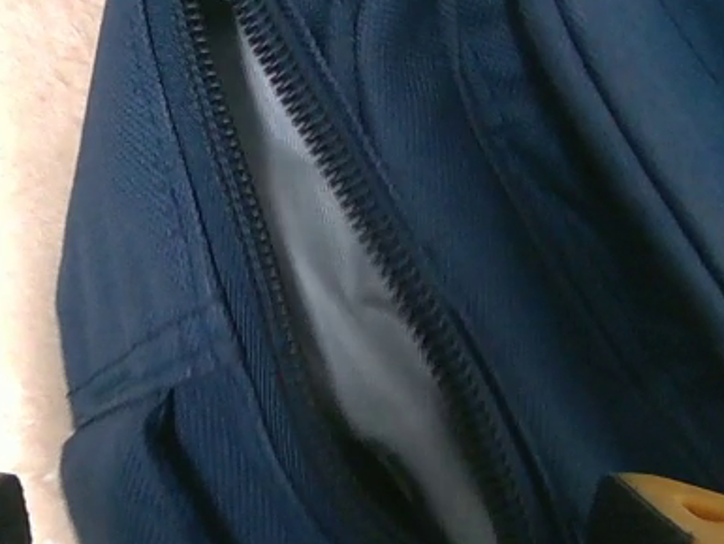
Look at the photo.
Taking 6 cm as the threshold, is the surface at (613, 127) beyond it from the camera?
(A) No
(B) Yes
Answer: B
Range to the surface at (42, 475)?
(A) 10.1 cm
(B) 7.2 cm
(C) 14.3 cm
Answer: C
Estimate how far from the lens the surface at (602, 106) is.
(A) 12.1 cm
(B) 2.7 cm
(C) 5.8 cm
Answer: A
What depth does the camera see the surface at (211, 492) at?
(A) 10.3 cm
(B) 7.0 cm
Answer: A
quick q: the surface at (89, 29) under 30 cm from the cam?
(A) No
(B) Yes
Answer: B
